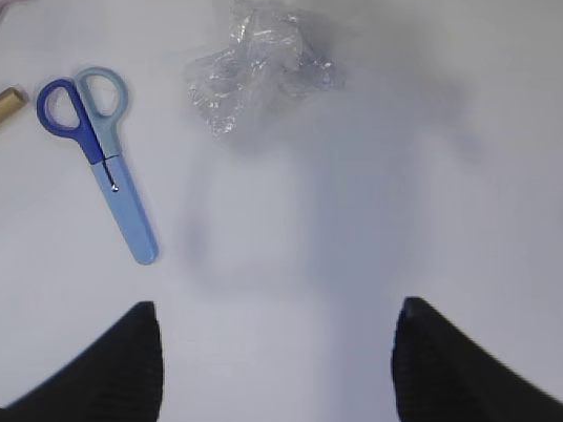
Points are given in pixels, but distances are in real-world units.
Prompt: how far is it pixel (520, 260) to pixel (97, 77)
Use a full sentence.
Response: Measured in 3D, the distance from pixel (520, 260) to pixel (97, 77) is 28.9 centimeters.

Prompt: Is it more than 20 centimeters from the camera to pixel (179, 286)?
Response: yep

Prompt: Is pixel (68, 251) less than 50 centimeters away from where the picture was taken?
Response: yep

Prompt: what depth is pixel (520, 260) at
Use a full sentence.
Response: From the viewpoint of this photo, pixel (520, 260) is 32.9 centimeters away.

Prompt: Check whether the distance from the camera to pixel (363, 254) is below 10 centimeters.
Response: nope

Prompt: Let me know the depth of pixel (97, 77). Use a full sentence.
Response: The distance from the camera to pixel (97, 77) is 31.9 centimeters.

